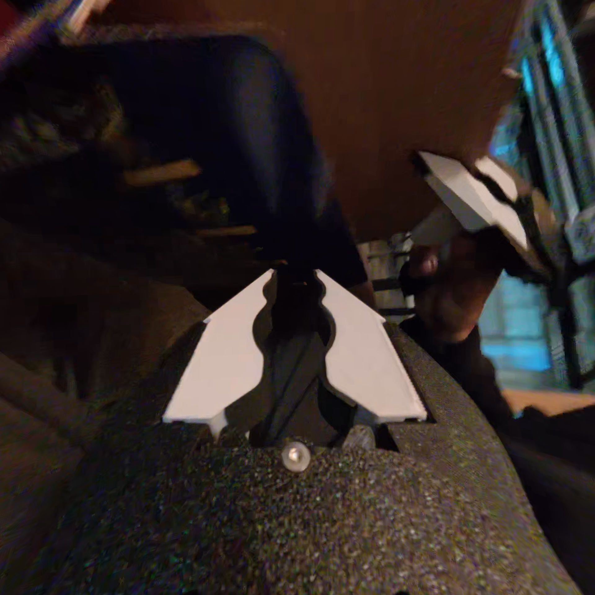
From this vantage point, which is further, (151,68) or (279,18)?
(279,18)

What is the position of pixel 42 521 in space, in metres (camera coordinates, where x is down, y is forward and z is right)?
(0.101, 0.113, -0.115)

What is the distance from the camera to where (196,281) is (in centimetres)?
21.6

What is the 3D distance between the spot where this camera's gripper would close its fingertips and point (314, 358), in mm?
177

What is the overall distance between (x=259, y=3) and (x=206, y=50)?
0.055m

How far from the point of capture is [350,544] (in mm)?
41

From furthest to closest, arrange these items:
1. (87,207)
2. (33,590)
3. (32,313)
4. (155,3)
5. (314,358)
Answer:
(32,313), (314,358), (87,207), (155,3), (33,590)

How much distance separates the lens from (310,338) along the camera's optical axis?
313 millimetres

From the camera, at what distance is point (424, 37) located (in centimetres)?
10.1

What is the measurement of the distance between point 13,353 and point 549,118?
7608 mm

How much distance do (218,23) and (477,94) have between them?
0.118 m

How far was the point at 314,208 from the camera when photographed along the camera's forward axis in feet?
0.425

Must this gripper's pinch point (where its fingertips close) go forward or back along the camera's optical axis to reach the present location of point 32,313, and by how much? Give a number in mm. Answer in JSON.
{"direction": "forward", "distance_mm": 322}

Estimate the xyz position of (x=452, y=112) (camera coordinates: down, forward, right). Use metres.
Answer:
(-0.093, 0.125, 0.078)

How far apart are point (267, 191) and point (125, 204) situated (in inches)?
3.34

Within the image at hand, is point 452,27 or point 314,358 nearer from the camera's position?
point 452,27

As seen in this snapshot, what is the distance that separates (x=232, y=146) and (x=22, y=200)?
0.123 metres

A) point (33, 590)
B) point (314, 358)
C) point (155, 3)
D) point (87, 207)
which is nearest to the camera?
point (33, 590)

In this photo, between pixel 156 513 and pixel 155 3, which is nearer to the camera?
pixel 156 513

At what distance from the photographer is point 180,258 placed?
0.190 metres

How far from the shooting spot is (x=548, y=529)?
17.3cm

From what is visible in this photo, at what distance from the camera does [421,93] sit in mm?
119

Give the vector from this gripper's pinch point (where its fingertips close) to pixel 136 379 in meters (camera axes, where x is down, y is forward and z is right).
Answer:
(0.219, 0.472, -0.404)

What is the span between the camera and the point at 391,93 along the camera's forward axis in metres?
0.121

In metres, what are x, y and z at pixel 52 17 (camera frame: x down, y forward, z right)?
(-0.076, 0.068, -0.066)

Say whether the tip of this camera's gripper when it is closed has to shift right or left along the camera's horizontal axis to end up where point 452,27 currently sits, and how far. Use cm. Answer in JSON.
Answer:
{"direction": "right", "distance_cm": 6.0}

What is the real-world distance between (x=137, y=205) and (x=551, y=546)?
1.112ft
